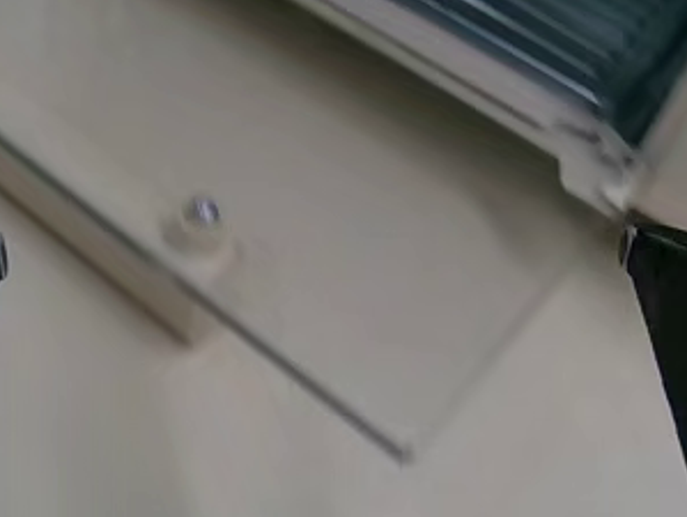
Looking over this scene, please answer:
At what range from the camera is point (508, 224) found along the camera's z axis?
288mm

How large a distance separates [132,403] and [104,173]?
62 mm

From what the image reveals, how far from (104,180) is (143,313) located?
0.118 feet

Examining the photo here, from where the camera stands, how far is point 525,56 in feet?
1.02

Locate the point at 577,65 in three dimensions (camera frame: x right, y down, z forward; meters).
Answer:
(0.080, -0.067, 0.314)

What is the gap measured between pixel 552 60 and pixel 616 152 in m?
0.05

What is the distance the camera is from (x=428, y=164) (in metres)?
0.30

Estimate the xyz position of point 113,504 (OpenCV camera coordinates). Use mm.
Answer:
(-47, 50, 186)

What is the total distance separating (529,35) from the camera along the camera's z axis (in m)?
0.32

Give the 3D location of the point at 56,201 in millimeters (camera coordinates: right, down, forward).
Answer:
(-76, -15, 236)

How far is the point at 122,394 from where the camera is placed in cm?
20.7

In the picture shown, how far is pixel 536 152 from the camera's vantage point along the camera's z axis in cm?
32.2

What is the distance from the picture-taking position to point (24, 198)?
239 mm

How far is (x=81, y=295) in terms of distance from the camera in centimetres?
22.3

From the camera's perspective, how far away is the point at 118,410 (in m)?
0.20
